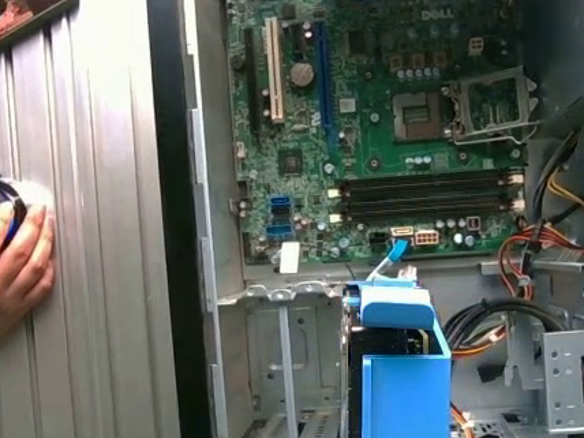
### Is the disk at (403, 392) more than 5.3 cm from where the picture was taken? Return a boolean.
true

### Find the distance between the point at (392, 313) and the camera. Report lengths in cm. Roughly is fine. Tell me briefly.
The point at (392, 313) is at a depth of 12 cm.

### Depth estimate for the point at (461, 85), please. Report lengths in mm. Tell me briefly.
The depth of the point at (461, 85) is 449 mm.

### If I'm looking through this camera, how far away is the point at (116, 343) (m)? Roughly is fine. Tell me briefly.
In camera coordinates, the point at (116, 343) has a depth of 0.52 m.

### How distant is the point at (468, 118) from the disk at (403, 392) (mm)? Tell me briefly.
Between the disk at (403, 392) and the point at (468, 118), the distance is 374 mm.

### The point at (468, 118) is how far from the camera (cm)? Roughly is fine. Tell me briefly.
The camera sees the point at (468, 118) at a depth of 45 cm.

